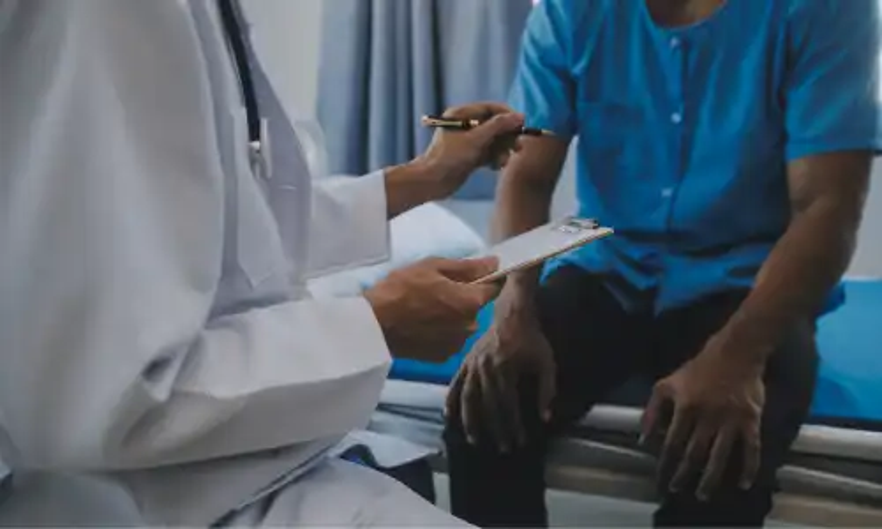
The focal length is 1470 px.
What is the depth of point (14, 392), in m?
1.14
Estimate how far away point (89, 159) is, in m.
1.13
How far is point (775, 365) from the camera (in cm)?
149.5
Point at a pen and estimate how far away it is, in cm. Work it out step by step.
Location: (471, 126)
Edge pixels: (422, 120), (553, 133)
Size in pixels = sqrt((553 - 422)^2 + (133 - 120)^2) = 132 px
True size ≈ 14.6 cm
Depth = focal length * true size / size in pixels = 1470 * 14.6 / 132 = 162.6 cm
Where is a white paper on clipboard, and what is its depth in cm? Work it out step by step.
Location: (542, 245)
Edge pixels: (475, 281), (609, 228)
Size in pixels = sqrt((609 - 475)^2 + (281 - 228)^2) = 144 px
True size ≈ 14.8 cm
Depth = focal length * true size / size in pixels = 1470 * 14.8 / 144 = 151.1 cm
